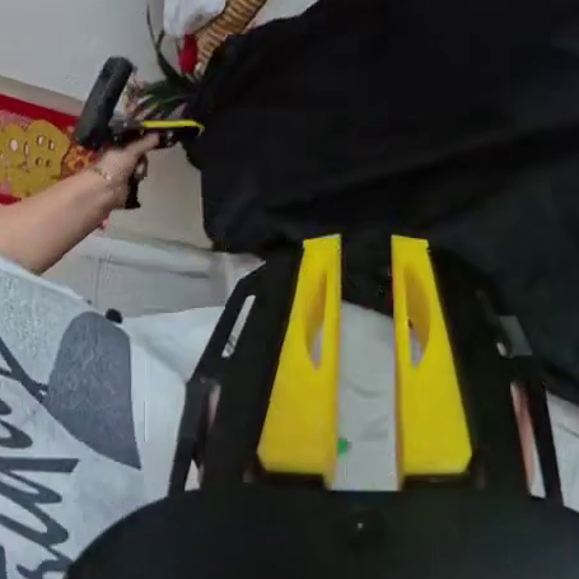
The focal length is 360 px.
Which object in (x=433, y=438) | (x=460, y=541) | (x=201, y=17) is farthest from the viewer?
(x=201, y=17)

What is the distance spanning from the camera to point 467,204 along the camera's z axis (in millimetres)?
171

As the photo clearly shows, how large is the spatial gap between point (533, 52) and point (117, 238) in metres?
1.836

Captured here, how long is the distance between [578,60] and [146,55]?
136.6cm

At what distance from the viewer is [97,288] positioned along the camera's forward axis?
1675 mm

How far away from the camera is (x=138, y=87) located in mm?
1083

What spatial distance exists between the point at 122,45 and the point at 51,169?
700mm

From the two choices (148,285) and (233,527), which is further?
(148,285)

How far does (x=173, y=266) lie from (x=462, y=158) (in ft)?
6.257

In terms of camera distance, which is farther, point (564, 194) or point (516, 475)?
point (564, 194)

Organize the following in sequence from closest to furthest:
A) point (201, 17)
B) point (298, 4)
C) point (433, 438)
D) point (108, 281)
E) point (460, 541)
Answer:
point (460, 541) < point (433, 438) < point (298, 4) < point (201, 17) < point (108, 281)

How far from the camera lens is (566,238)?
124mm

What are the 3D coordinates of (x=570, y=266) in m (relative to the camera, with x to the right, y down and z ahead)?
(0.120, -0.007, 0.122)

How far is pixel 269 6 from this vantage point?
469 mm

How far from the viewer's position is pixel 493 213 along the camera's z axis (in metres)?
0.156

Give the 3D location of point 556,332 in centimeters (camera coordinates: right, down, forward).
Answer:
(11.2, 2.1, 12.4)

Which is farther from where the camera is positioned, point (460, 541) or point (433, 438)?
point (433, 438)

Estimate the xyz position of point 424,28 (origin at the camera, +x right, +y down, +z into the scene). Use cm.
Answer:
(9.1, -18.6, 19.9)

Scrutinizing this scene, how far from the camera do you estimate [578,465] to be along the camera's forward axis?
110 mm

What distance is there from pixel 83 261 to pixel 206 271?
0.693m

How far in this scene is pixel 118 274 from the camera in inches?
68.61

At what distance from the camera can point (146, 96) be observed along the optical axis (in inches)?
43.00

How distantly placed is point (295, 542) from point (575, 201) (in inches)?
6.38
